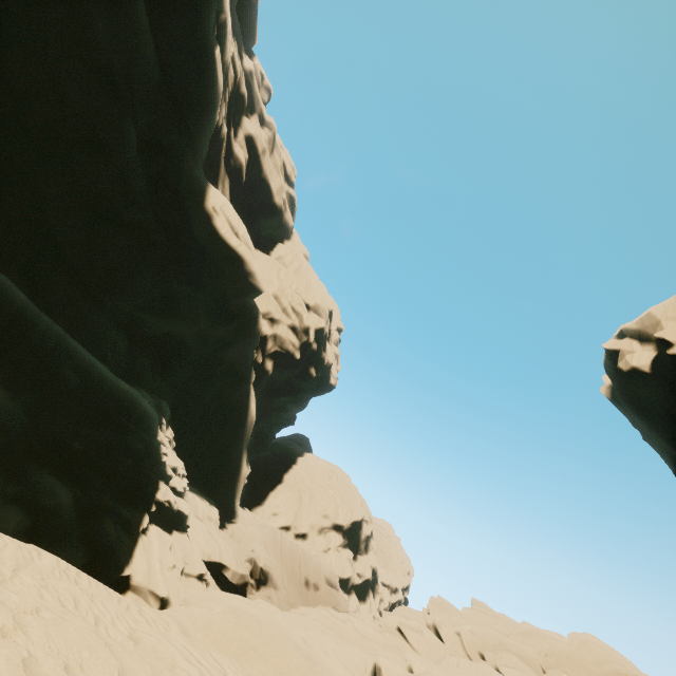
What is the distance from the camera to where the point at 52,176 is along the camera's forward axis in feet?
45.9

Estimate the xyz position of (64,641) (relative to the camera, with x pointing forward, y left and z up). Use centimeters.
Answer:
(310, 250, -278)

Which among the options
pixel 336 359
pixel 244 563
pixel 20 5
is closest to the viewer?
pixel 20 5

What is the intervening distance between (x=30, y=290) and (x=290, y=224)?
40923 mm

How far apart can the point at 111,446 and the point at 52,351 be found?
14.1ft

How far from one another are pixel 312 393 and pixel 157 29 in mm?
40192

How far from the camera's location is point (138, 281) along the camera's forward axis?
1883cm

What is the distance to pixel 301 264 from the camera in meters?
47.2

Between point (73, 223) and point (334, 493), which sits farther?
point (334, 493)

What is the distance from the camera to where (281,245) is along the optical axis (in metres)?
47.6

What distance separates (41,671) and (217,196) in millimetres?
24316

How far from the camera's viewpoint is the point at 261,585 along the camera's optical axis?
20453 millimetres

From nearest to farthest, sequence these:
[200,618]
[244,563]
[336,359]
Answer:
1. [200,618]
2. [244,563]
3. [336,359]

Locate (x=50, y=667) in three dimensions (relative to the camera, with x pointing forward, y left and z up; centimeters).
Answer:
(264, 225, -257)

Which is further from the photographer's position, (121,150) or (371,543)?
(371,543)

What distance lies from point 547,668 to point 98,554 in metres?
14.4

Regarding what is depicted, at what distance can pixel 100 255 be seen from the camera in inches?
655

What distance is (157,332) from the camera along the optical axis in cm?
2303

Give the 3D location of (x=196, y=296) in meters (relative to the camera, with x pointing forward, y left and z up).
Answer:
(22.83, 9.52, 2.82)

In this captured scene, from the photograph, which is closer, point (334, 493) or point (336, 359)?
point (334, 493)

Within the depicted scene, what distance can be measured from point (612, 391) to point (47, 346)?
3045cm

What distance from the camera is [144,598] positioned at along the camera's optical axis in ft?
38.9

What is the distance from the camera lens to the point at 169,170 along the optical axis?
19375 millimetres
